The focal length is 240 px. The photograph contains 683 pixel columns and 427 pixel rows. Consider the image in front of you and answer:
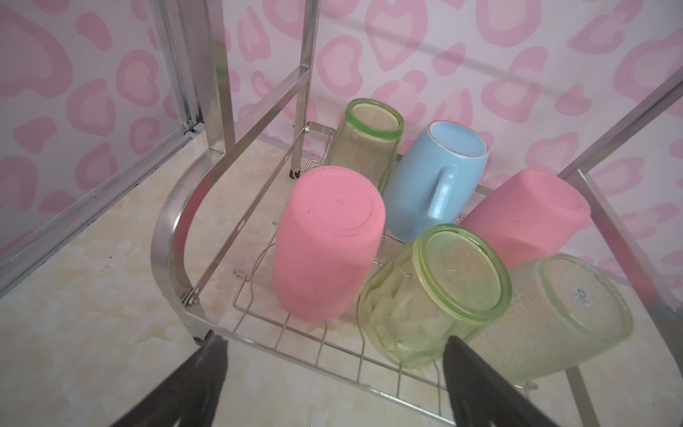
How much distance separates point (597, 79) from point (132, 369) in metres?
0.54

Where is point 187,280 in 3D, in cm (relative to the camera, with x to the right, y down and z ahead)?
(-9.2, 4.0, 15.2)

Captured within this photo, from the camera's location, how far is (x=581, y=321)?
0.14 meters

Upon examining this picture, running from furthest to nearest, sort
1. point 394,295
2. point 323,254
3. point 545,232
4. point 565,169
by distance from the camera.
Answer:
point 565,169
point 545,232
point 394,295
point 323,254

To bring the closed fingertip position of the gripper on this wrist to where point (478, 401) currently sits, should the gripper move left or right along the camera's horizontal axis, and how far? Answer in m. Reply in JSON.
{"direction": "right", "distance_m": 0.045}

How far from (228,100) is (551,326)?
22.7cm

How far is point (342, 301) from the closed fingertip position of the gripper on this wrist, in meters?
0.08

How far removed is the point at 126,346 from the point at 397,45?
409mm

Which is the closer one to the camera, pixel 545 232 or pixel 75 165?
pixel 545 232

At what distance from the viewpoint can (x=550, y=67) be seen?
0.27 m

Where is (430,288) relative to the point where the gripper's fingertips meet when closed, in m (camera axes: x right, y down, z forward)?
(0.059, -0.010, 0.046)

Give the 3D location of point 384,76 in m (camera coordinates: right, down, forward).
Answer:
(0.071, -0.174, 0.325)

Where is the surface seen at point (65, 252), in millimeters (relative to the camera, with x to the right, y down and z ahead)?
(-265, 36, 237)

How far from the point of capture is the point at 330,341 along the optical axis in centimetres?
24.1

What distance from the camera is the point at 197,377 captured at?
0.246ft

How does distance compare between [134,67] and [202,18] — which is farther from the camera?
[134,67]

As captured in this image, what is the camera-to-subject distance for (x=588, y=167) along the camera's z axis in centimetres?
24.7

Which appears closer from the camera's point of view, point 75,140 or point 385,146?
point 385,146

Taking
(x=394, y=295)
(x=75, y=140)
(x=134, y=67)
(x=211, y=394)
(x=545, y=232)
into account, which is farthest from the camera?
(x=134, y=67)

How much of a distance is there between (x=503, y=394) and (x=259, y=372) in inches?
8.11

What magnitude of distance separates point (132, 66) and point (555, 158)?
593mm

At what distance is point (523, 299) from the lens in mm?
154

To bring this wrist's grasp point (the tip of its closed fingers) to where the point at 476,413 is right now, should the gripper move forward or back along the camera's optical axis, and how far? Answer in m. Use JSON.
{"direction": "back", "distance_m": 0.018}

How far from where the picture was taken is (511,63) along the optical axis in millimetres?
280

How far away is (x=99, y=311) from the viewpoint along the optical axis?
0.703ft

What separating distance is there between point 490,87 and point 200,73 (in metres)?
0.33

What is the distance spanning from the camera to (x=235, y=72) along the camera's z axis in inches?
15.07
